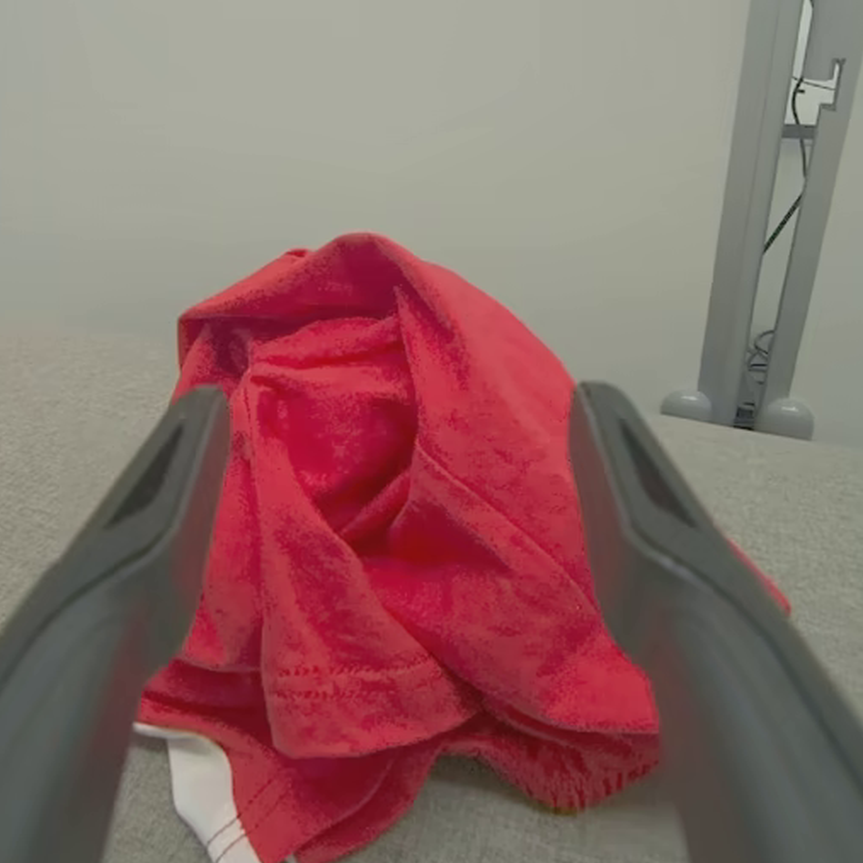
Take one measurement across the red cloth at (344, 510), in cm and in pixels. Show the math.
Real span ≈ 13.9 cm
Edges: (281, 258), (416, 791)
Span in the image = √((416 − 281)² + (791 − 258)²) = 550 px
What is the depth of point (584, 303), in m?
0.68
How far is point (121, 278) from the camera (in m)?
0.82
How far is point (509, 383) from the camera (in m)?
0.20
